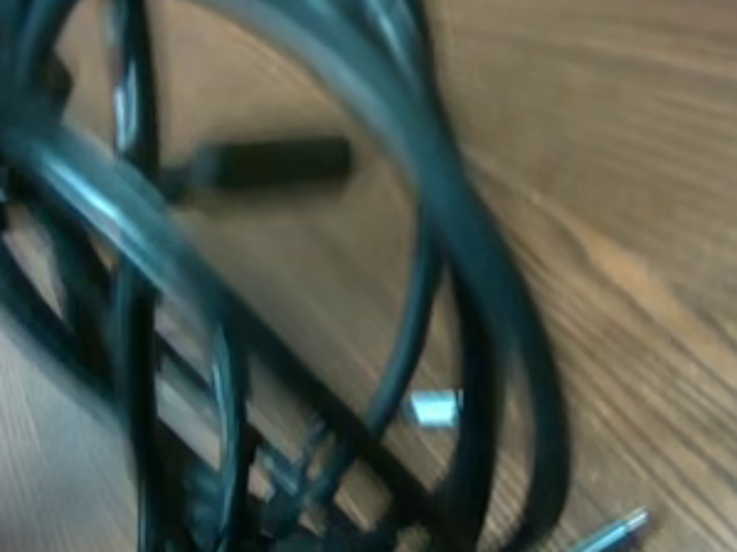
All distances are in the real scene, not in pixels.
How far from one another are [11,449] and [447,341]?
0.31m

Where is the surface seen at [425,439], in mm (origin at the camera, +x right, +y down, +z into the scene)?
(22, 64, 308)

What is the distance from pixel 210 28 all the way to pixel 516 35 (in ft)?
0.89

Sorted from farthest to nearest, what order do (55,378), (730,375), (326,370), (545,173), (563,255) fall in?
(55,378) > (326,370) > (545,173) > (563,255) > (730,375)

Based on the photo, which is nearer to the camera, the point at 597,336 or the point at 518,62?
the point at 597,336

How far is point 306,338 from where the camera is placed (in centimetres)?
37.4

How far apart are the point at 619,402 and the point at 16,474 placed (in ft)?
1.22

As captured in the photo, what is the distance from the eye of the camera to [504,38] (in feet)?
1.24

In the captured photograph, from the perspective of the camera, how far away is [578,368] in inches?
10.99

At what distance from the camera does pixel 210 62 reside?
0.55m

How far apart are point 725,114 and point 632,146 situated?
0.117ft

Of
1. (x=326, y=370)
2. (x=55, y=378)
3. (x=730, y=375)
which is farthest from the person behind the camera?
(x=55, y=378)

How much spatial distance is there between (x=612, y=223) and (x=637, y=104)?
5.2 cm

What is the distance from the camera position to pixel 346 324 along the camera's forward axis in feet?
1.19

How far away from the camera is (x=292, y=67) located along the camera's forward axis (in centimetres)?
48.4

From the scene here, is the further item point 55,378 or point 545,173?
point 55,378

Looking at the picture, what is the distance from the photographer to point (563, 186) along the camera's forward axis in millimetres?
319

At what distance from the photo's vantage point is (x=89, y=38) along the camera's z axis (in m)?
0.70

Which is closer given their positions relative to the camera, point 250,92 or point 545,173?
point 545,173

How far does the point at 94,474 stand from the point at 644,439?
11.87 inches

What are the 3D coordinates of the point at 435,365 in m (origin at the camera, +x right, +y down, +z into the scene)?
(0.027, 0.036, 0.321)

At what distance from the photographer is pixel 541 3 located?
1.224 feet

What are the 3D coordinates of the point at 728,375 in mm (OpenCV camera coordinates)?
(114, 32, 244)
